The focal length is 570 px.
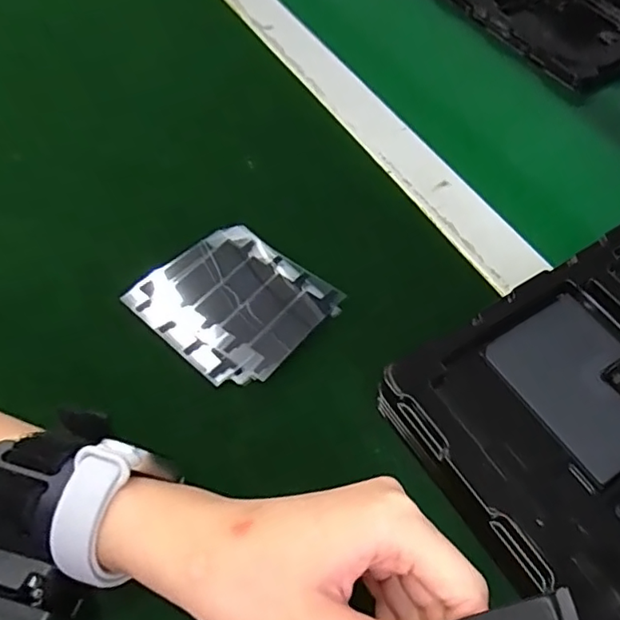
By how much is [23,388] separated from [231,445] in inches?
4.68

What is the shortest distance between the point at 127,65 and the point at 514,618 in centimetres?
47.0

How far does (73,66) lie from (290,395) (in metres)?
0.33

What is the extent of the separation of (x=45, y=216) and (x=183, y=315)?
0.13 meters

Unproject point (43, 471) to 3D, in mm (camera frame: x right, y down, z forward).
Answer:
(-96, 62, 240)

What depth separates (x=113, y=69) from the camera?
482 millimetres

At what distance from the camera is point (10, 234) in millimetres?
414

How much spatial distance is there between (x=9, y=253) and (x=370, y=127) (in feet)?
0.83

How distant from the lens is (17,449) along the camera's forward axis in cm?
24.7

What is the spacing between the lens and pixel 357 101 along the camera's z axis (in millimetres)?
461

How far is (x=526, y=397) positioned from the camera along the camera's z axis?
27.3 cm

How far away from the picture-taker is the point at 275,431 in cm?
31.3

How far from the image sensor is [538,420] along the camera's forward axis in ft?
0.87

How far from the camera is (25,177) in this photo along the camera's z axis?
0.44 meters

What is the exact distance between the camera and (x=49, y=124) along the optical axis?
18.30 inches

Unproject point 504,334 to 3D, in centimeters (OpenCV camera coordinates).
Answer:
(10.7, 1.4, 29.5)

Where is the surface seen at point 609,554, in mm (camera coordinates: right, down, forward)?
(129, 106, 221)
